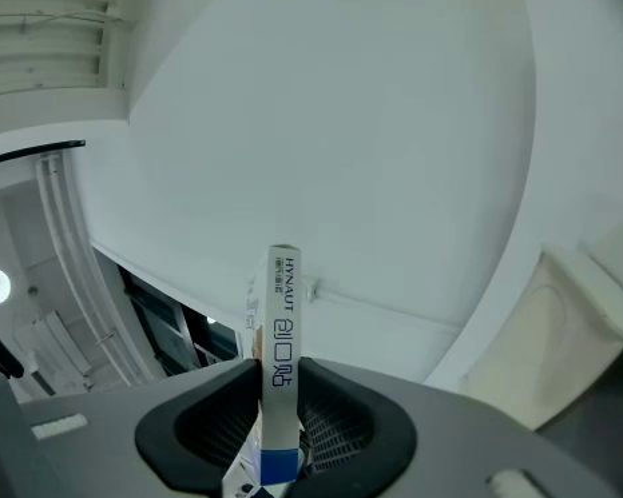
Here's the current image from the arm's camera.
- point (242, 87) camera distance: 542 millimetres
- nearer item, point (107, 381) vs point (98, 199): point (98, 199)
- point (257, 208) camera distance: 673 millimetres
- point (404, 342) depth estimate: 622 millimetres
